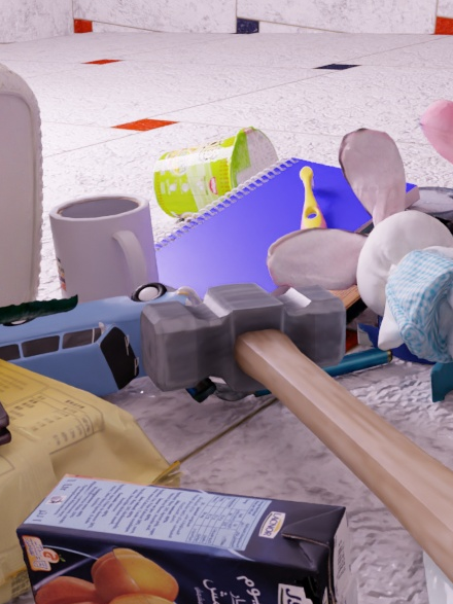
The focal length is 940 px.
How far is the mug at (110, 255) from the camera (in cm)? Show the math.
Edges: (54, 249), (155, 249)
True size ≈ 7.7 cm
Apparent size = 155 - 54 = 101 px
Depth = focal length × true size / apparent size = 940 × 7.7 / 101 = 71.7 cm
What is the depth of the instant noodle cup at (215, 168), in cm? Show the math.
Edges: (156, 200), (264, 133)
True size ≈ 13.1 cm
Apparent size = √((264 - 156)² + (200 - 133)²) = 127 px
Depth = focal length × true size / apparent size = 940 × 13.1 / 127 = 97.0 cm
